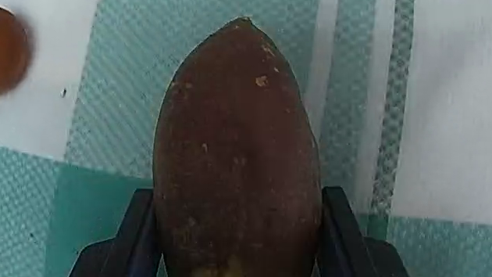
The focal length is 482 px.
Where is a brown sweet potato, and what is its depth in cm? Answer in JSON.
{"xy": [238, 206], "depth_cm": 9.4}
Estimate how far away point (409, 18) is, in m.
0.130
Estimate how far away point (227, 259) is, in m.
0.092
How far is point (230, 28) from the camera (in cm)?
11.3
